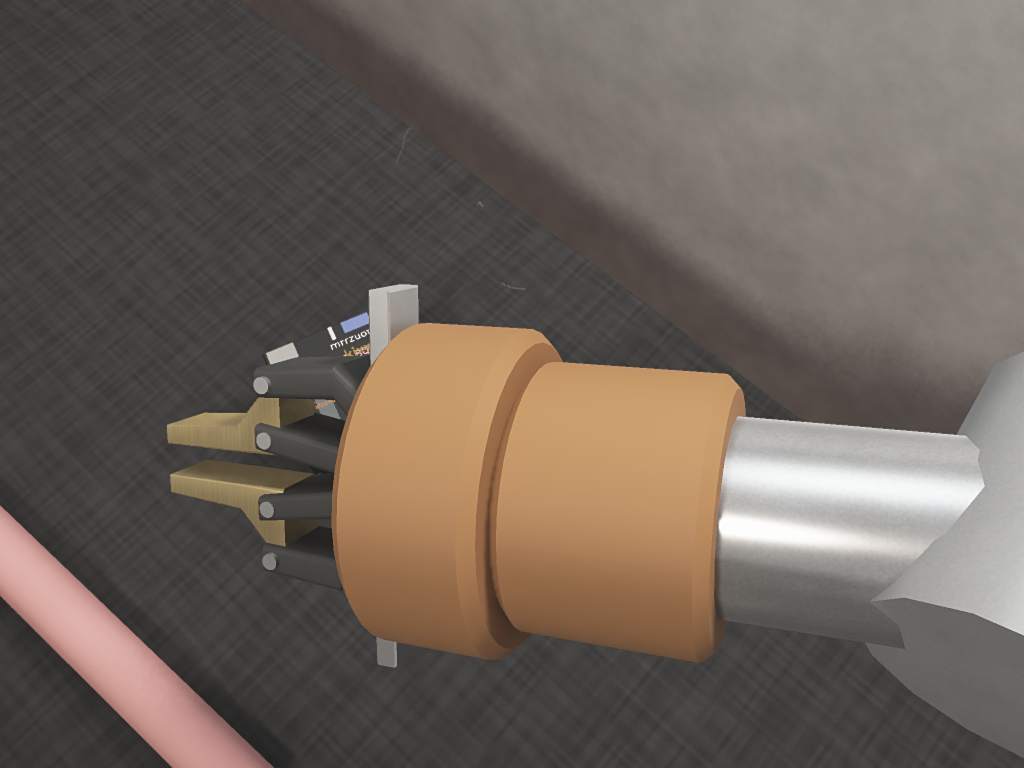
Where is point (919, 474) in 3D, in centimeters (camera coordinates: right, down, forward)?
(8.3, 1.8, 18.7)

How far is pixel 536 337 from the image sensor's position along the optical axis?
0.230 meters

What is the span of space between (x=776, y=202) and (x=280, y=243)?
42.6 centimetres

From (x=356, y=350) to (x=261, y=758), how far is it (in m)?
0.171

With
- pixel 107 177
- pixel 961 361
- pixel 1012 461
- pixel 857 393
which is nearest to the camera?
pixel 1012 461

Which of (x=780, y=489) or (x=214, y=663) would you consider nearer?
(x=780, y=489)

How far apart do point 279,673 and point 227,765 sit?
0.046 metres

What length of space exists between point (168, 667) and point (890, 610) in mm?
299

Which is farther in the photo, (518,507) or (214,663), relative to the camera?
(214,663)

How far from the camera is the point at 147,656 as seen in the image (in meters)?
0.373

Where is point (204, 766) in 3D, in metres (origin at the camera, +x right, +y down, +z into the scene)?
(-0.117, 0.146, 0.351)

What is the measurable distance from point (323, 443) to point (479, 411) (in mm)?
58

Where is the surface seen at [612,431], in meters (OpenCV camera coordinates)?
(0.022, 0.010, 0.198)

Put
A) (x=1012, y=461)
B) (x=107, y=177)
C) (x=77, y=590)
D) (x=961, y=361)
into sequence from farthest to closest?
1. (x=961, y=361)
2. (x=107, y=177)
3. (x=77, y=590)
4. (x=1012, y=461)

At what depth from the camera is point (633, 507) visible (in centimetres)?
19.0

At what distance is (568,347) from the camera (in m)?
0.456

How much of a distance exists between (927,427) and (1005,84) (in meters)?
0.355

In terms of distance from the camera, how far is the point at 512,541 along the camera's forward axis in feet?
0.655

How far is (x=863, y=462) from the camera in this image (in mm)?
192

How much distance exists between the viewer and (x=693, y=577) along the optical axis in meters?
0.187

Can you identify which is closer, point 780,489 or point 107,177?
point 780,489

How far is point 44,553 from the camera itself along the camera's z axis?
0.393m

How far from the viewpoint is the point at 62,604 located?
0.376 m
